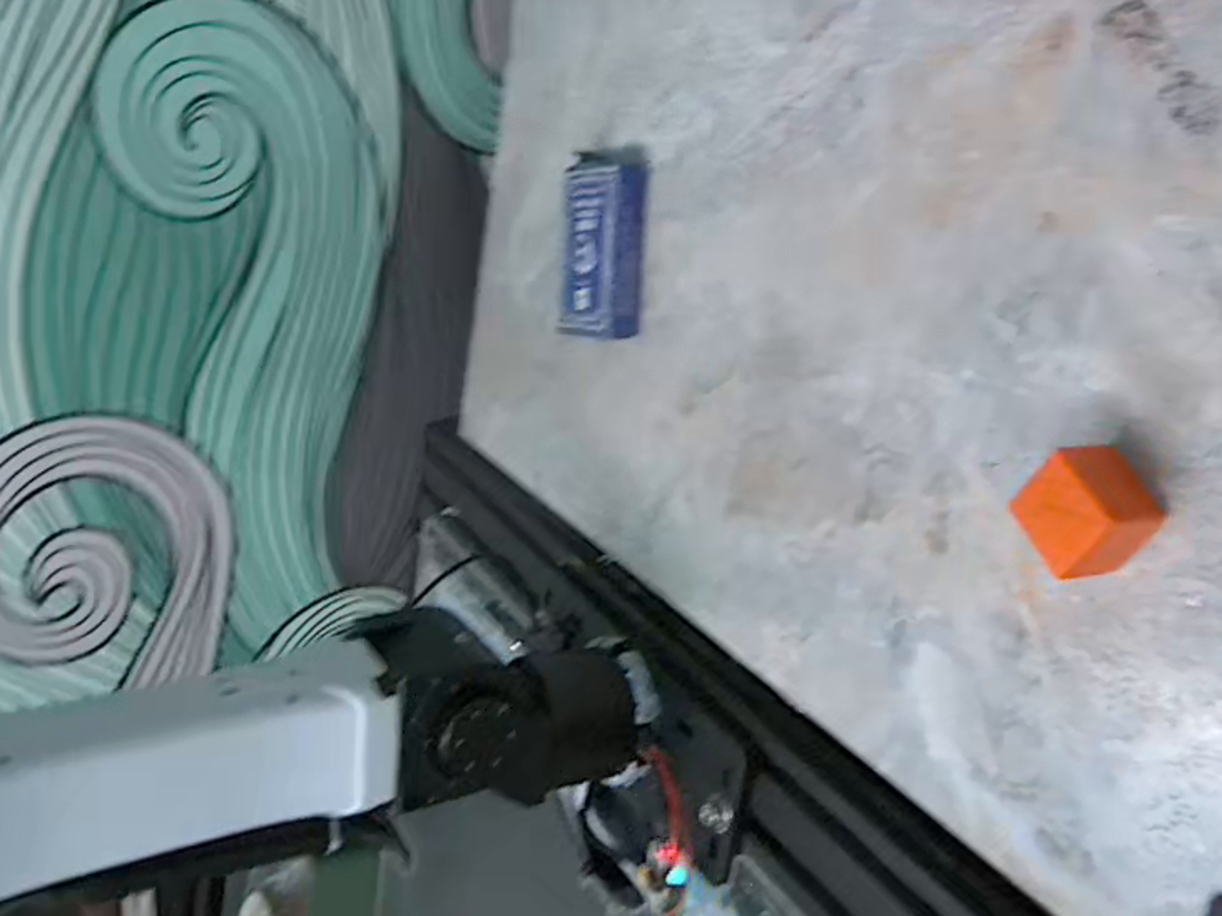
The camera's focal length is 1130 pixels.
### Tell me if the small orange cube is wider than 8 centimeters.
A. No
B. Yes
A

### Looking at this photo, what's the depth of the small orange cube?
A. 53.3 centimeters
B. 23.3 centimeters
C. 35.2 centimeters
D. 80.7 centimeters
C

